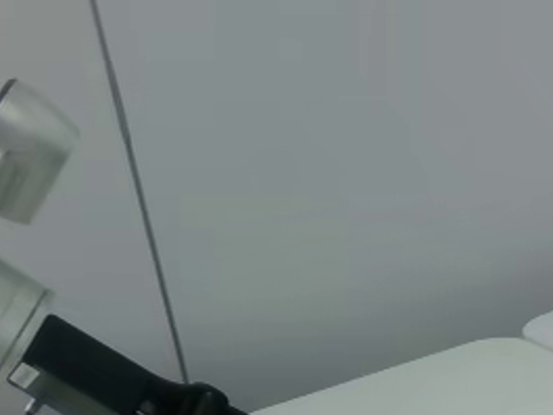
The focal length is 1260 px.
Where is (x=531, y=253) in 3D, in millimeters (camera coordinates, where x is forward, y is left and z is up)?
(934, -186, -34)

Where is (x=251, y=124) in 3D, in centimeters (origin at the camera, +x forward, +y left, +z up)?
(85.8, 1.7, 5.6)

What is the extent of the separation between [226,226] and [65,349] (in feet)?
1.04

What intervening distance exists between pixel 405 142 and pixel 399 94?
0.111 ft

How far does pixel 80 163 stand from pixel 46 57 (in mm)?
72

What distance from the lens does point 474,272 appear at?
0.92 metres

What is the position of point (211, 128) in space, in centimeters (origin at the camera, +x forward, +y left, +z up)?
(85.1, 4.3, 5.3)

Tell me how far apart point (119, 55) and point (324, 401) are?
26.0 centimetres

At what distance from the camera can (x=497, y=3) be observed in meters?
0.89

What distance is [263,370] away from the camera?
89.3 centimetres

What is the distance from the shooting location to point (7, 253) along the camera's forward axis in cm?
83.1

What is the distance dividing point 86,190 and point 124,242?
44mm

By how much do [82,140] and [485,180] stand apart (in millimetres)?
289

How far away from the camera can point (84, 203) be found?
0.84 m

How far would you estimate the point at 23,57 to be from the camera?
2.654 ft

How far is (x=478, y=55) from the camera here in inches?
35.13

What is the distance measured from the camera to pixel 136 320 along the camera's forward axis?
0.86 metres

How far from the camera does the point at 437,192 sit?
904mm
